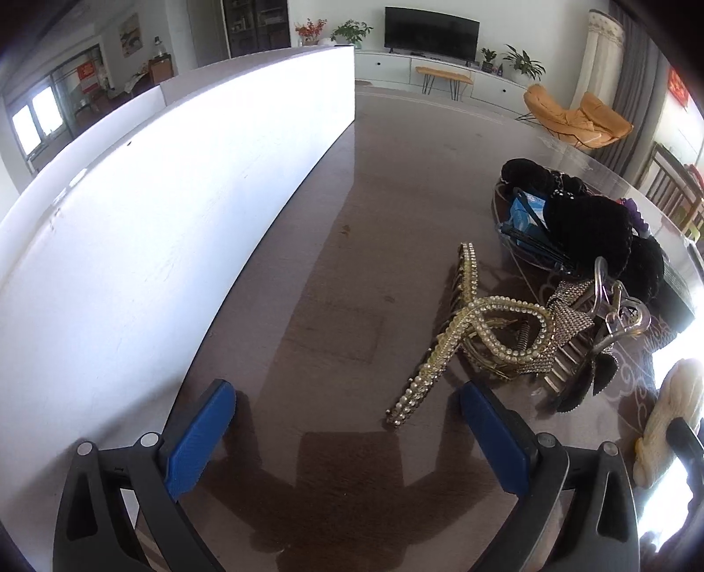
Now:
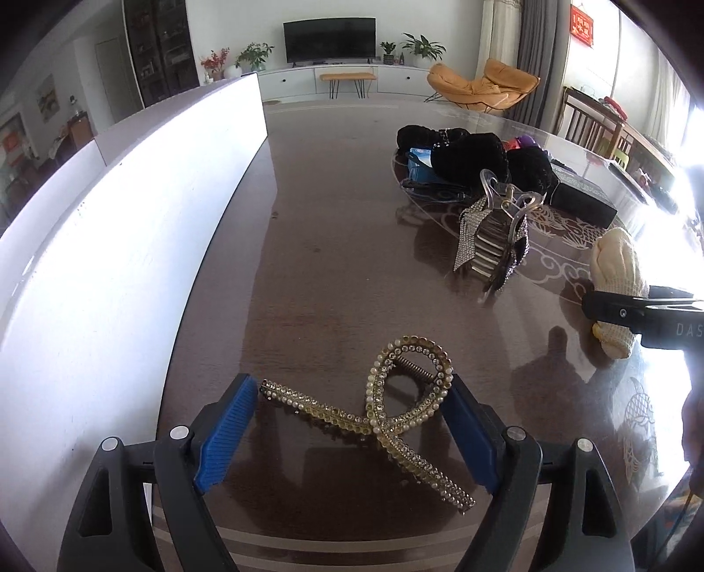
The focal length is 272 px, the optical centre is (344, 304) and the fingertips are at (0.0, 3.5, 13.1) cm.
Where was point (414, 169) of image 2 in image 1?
[519, 212]
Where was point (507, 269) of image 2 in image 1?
[584, 389]
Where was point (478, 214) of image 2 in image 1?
[577, 313]
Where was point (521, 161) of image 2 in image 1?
[639, 254]
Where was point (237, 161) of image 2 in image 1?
[315, 145]
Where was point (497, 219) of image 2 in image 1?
[593, 324]
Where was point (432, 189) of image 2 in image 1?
[534, 246]
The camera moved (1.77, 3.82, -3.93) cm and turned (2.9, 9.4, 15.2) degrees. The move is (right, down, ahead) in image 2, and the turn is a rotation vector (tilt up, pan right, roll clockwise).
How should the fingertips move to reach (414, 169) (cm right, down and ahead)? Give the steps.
Match in image 1: (519, 212)
Lens distortion: too large to triangulate
Estimated depth ≈ 21.6 cm
Right of the camera ≈ 6.3 cm
Down from the camera ≈ -12.2 cm
Offset = (right, down, depth) − fingertips = (6.3, -12.2, 21.6) − (0.0, 3.5, 13.1) = (6.3, -15.7, 8.5) cm
Between the fingers? no
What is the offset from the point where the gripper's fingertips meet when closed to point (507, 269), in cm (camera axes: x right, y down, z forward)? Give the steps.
Match in image 1: (584, 389)
Lens distortion: too large to triangulate
Estimated depth ≈ 15.7 cm
Right of the camera ≈ 10.9 cm
Down from the camera ≈ -2.4 cm
Offset = (right, down, depth) − fingertips = (10.9, -2.4, 15.7) − (0.0, 3.5, 13.1) = (10.9, -5.9, 2.6) cm
Between the fingers? no
